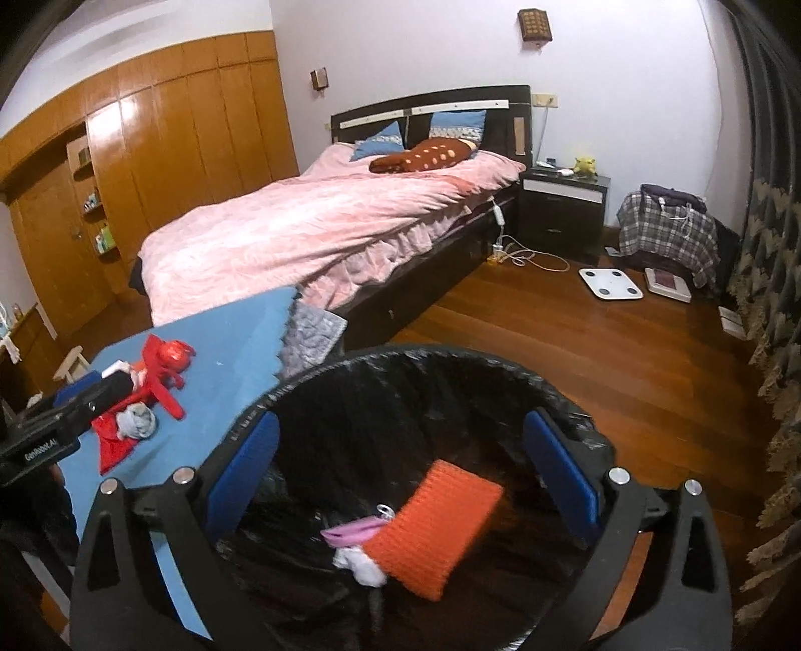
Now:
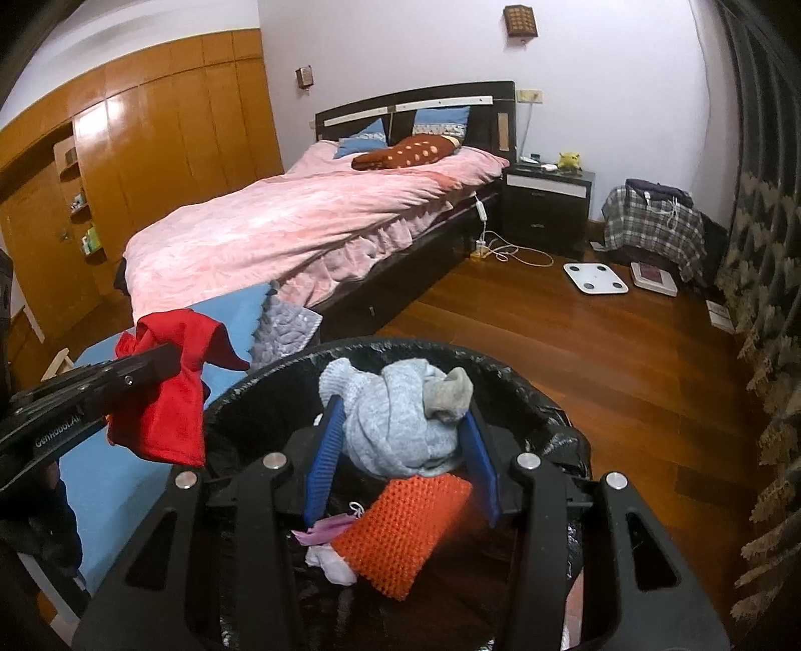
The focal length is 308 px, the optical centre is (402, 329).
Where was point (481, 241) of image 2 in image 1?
[498, 245]
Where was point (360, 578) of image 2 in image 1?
[391, 579]
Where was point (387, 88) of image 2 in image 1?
[402, 91]
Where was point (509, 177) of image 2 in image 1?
[526, 181]
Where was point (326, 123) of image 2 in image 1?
[341, 125]
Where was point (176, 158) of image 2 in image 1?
[191, 159]
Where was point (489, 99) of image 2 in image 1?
[505, 103]
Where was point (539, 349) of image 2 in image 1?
[556, 354]
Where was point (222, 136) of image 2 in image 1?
[237, 137]
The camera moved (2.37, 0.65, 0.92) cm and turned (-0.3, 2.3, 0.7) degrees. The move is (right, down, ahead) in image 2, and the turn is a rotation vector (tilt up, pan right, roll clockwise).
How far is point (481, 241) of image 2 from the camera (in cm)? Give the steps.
Same point in image 1: (498, 245)
Lens distortion: small
Without the rotation = (498, 245) rotated by (0.3, -2.3, -0.7) degrees = (484, 243)
Parallax in x = 484 - 481 = 3 px, too small to triangulate
Estimated depth ≈ 159.7 cm
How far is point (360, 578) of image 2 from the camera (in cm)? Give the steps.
Same point in image 1: (391, 579)
Lens distortion: too large to triangulate
Estimated depth ≈ 24.7 cm
